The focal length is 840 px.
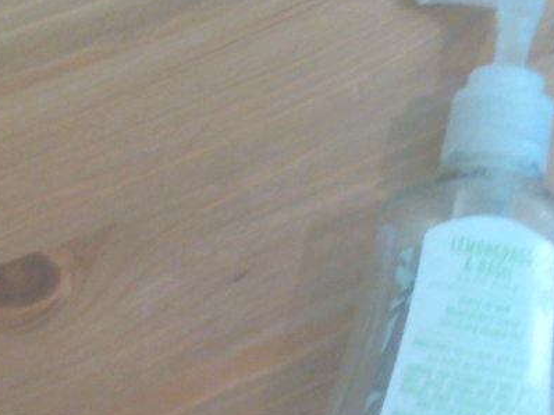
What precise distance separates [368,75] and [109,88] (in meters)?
0.08

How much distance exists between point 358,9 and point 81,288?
117 mm

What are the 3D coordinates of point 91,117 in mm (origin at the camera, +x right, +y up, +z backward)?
(-55, 27, -250)

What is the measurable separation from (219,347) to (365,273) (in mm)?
46

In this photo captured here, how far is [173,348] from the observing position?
0.778 ft

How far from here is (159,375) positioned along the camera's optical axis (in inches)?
9.29

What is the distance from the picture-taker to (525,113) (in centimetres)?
23.1

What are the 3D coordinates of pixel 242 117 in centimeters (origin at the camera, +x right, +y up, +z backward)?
(-1.0, 2.7, -25.0)

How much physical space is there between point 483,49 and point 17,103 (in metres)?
0.14

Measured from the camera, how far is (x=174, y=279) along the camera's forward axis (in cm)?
24.1

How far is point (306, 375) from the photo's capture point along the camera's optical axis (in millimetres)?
236

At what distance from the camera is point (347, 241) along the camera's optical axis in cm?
24.3

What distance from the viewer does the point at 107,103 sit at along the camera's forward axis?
0.822 ft

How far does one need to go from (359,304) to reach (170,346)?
0.06m

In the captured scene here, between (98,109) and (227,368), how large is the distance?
0.280ft

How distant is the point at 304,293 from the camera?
0.788 ft

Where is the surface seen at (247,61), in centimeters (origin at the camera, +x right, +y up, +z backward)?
(-0.9, 4.4, -25.3)

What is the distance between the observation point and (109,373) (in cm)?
23.6
